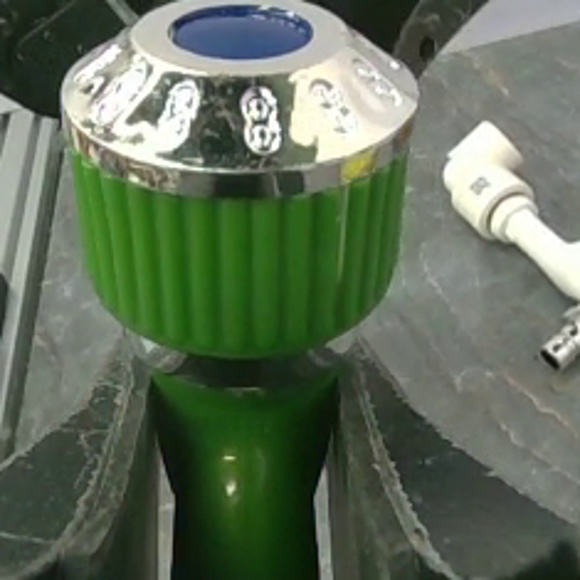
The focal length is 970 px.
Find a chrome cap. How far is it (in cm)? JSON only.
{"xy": [230, 95], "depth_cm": 9.0}
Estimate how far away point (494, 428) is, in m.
0.462
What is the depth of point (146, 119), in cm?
9.1
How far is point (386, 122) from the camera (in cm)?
9.5
